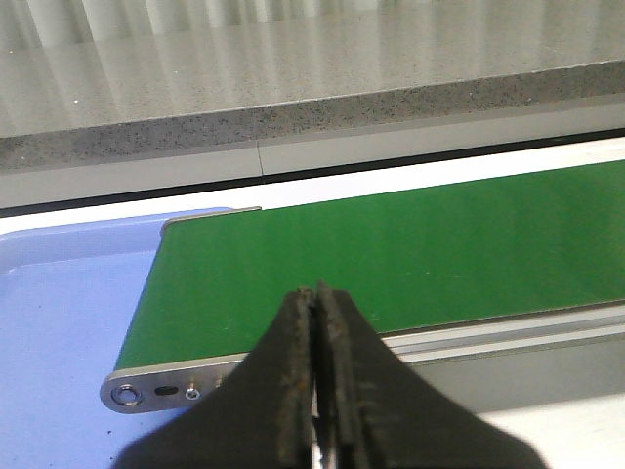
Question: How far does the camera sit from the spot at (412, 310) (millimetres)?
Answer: Depth: 260 mm.

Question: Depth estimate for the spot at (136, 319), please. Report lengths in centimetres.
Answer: Roughly 28 cm.

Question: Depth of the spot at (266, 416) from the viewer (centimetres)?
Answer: Around 7 cm.

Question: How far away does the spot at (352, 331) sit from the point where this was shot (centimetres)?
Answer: Estimated at 9 cm.

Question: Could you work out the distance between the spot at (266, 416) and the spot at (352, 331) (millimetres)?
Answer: Roughly 31 mm.

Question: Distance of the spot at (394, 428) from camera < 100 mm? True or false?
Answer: True.

